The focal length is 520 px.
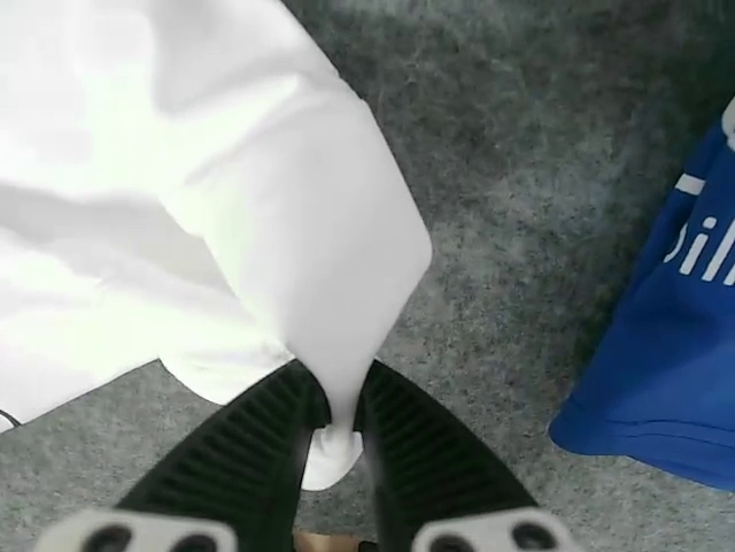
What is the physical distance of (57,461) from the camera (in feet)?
0.807

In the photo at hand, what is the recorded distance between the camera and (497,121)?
0.567 ft

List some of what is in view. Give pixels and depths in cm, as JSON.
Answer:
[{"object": "grey felt-covered table", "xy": [517, 138], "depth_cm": 17.5}]

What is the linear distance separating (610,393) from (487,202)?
7.7cm

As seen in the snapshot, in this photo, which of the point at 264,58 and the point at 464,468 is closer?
the point at 464,468

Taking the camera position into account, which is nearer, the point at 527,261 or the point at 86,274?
the point at 86,274

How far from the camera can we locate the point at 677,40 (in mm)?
161

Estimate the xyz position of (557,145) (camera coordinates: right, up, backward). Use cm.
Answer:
(6.1, 4.4, -17.6)

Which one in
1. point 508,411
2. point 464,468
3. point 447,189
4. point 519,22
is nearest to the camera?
point 464,468

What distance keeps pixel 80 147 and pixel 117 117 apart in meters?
0.017

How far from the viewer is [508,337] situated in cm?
21.0

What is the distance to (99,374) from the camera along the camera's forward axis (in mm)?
199

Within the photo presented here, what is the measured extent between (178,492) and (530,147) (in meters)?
0.148

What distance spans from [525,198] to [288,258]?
9.3 centimetres

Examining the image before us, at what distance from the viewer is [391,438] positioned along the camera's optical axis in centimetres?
10.0

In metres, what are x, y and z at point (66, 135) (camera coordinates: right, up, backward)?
(-0.094, 0.042, -0.155)

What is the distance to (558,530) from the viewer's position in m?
0.072

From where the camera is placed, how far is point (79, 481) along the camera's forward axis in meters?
0.251
